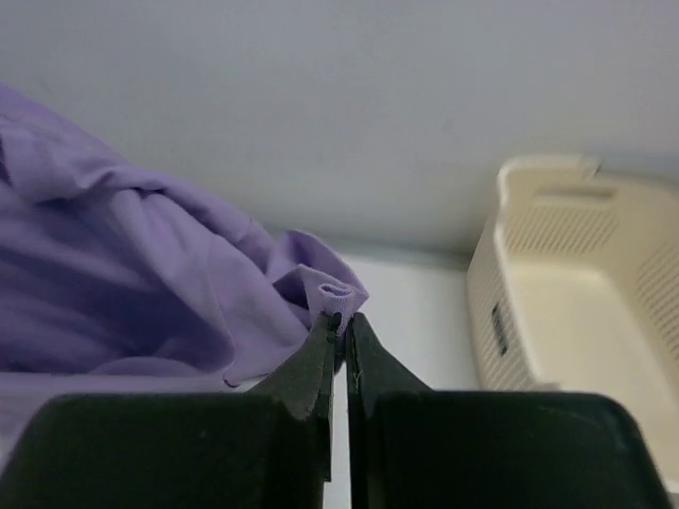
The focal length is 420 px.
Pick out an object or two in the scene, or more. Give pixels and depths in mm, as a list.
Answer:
- cream perforated laundry basket (499, 319): 472 mm

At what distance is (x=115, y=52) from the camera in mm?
499

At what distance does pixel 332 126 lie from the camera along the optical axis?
52.9 cm

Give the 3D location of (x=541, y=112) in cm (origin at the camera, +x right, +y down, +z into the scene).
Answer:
(22.8, -16.7, 46.7)

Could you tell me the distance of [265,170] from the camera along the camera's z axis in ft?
1.983

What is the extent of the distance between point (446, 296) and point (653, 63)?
35.7cm

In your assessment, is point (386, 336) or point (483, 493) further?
point (386, 336)

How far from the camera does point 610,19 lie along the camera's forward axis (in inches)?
15.10

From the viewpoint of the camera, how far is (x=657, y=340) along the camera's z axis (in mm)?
527

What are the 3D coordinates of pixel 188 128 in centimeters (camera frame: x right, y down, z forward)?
(-21.1, -18.0, 56.8)

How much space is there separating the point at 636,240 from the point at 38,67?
2.695 feet

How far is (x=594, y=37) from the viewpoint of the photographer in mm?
397

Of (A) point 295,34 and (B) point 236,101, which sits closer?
(A) point 295,34

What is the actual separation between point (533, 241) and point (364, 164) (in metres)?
0.259

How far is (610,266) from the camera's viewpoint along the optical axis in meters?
0.589

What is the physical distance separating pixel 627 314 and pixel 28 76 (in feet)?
2.876

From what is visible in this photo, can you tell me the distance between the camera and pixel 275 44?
18.07 inches

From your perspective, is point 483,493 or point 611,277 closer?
point 483,493
